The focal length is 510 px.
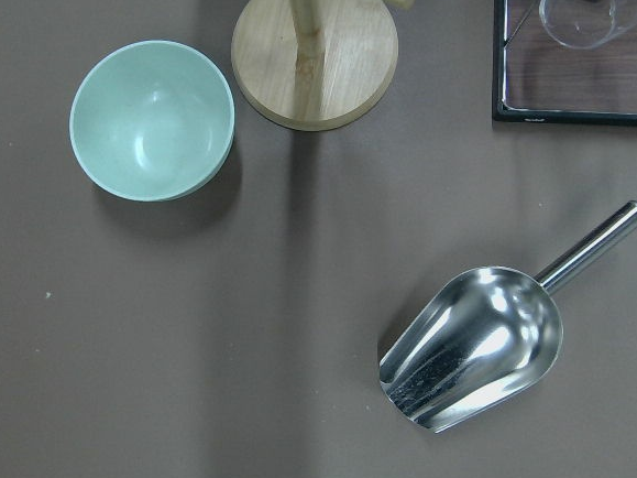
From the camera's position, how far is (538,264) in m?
0.432

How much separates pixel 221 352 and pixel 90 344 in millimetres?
116

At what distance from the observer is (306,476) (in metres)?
0.417

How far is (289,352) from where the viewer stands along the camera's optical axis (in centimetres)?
43.1

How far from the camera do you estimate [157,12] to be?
0.481m

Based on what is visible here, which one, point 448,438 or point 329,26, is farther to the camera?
point 329,26

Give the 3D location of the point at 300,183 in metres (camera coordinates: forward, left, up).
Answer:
(0.451, 0.016, 0.049)

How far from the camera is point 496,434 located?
0.414m

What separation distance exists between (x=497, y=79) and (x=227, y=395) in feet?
1.176

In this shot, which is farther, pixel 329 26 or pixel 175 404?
pixel 329 26

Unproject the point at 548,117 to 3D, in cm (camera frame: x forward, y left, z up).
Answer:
(44.0, -19.7, 10.4)

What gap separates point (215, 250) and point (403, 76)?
22.9 cm

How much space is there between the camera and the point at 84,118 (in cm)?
41.8

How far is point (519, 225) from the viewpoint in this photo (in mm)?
437

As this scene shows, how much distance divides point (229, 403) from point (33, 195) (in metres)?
0.260

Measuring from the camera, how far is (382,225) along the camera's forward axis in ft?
1.452

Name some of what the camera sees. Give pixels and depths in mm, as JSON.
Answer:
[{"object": "metal scoop", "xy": [476, 350], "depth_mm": 404}]
